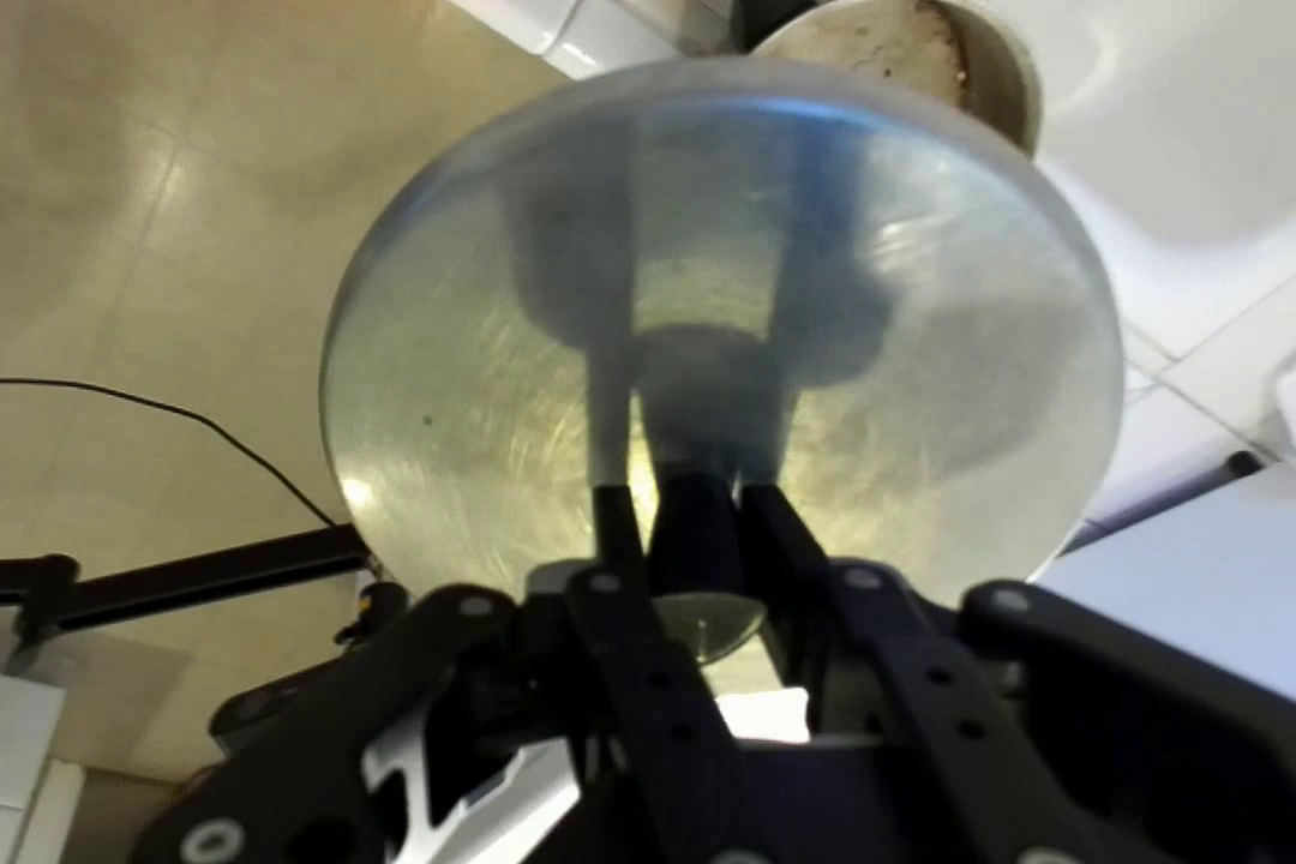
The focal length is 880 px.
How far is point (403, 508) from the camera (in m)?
0.178
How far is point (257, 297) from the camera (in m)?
1.512
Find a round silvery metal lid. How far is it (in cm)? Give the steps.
Location: (733, 271)
Edges: (331, 321), (1117, 334)
Span in pixels = √((1117 − 331)² + (334 − 321)²) = 786 px
True span ≈ 13.1 cm
Depth = focal length × true span ÷ span in pixels = 880 × 13.1 ÷ 786 = 14.7 cm
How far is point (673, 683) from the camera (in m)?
0.097
